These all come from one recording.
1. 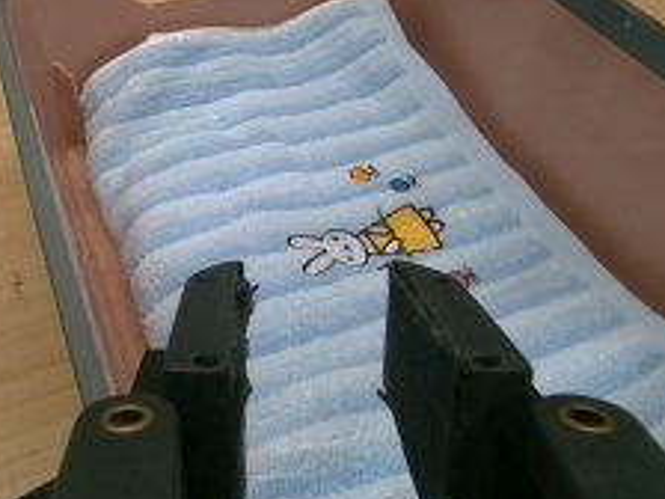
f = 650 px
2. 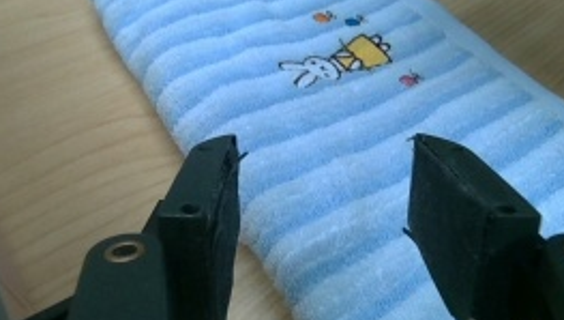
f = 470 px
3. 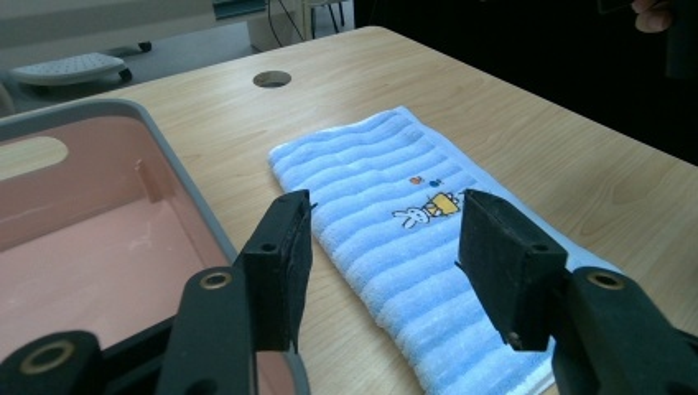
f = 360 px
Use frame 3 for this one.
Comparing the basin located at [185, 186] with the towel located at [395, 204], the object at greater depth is the towel.
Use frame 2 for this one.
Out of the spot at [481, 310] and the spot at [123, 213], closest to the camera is the spot at [481, 310].
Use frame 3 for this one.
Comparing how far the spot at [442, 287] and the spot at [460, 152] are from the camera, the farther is the spot at [460, 152].
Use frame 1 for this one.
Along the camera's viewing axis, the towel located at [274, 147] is 266 mm out.
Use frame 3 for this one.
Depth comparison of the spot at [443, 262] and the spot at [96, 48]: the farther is the spot at [96, 48].
